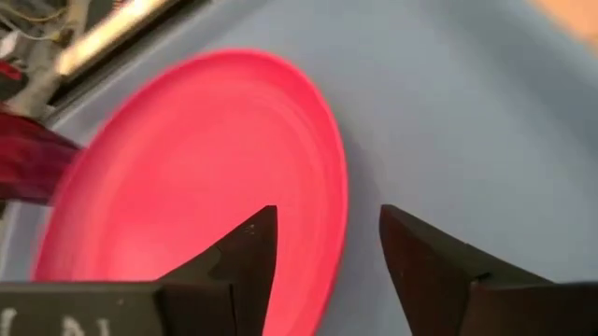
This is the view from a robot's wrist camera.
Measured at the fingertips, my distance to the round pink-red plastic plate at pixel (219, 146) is 14.2 cm.
